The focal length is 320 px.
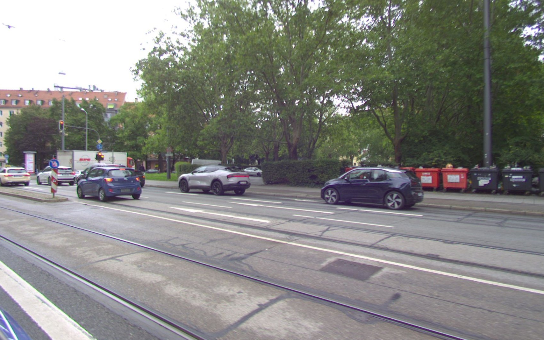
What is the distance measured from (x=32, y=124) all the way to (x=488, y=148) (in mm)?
72989

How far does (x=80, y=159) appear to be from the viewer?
3838cm

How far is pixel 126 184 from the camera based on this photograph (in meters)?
13.3

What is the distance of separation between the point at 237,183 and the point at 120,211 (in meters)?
7.35

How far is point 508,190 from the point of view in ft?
53.1

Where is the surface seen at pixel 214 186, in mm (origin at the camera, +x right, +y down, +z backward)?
(-3175, 873, -17270)

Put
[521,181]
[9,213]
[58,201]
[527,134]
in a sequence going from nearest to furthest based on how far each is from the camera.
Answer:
[9,213]
[58,201]
[521,181]
[527,134]

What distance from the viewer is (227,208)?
10926 millimetres

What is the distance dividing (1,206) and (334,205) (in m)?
12.9

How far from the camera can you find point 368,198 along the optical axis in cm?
1263

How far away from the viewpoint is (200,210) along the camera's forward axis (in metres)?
10.4

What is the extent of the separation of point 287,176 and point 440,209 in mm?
11914

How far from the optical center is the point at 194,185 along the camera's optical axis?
1835cm

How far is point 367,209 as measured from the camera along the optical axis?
1156 centimetres

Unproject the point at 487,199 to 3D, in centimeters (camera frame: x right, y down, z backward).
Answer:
(944, 125, -1444)

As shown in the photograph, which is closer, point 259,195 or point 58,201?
point 58,201

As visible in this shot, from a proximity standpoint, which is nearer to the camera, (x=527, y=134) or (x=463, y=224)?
(x=463, y=224)

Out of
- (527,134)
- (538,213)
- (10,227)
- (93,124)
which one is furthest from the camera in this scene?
(93,124)

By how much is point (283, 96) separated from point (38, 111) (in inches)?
2979

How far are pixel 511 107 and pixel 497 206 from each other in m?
15.0

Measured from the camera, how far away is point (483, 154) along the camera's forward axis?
2091 cm

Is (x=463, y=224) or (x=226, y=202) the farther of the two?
(x=226, y=202)

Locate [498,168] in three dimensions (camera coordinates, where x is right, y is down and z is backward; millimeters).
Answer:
(11196, -93, -16319)
